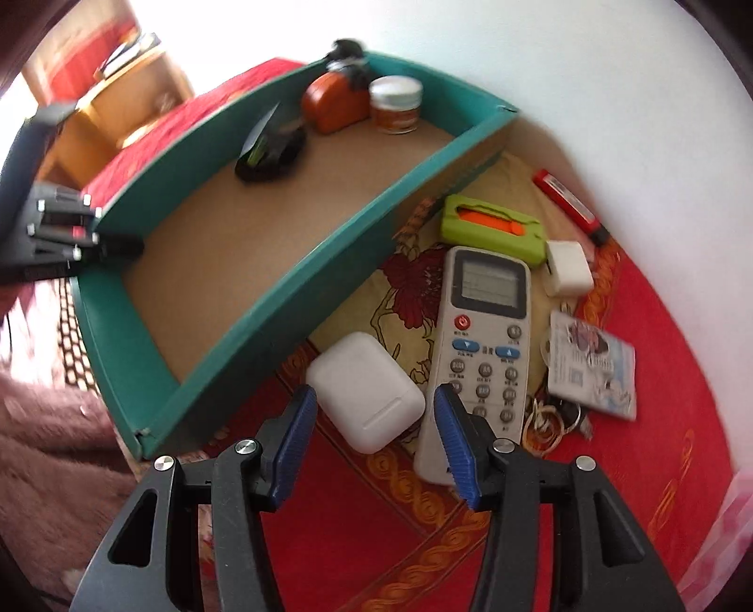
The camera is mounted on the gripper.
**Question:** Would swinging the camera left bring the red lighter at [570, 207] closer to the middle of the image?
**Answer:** no

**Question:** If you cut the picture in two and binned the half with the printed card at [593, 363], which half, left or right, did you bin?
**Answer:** right

